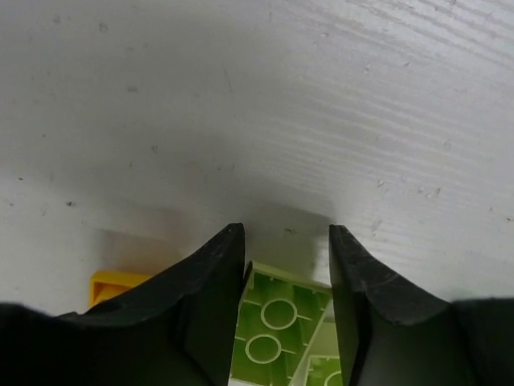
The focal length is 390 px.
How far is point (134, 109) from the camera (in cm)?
13.1
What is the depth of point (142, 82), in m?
0.128
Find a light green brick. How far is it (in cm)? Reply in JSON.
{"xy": [282, 306], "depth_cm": 14.1}
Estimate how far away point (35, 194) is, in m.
0.138
